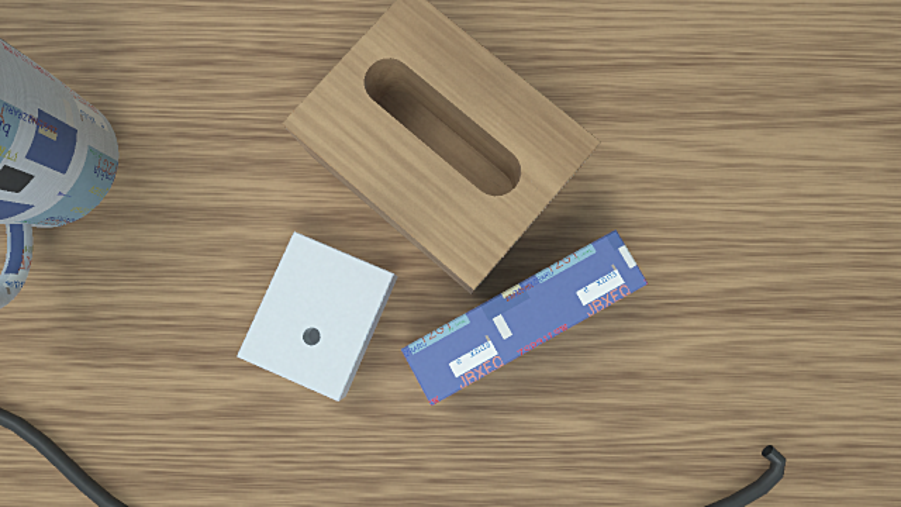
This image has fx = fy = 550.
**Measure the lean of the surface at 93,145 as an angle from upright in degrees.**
5

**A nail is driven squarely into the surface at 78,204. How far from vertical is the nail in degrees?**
84

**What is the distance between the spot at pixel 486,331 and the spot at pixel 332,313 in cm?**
7

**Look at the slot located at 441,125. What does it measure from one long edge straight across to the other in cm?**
2

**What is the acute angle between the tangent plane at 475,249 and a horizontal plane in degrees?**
0

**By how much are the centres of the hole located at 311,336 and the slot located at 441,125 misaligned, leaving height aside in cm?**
11

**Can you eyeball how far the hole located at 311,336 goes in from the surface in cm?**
1

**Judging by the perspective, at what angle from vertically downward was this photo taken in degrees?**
7

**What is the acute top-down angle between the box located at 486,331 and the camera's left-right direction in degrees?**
29

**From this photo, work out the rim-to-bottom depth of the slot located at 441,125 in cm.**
4

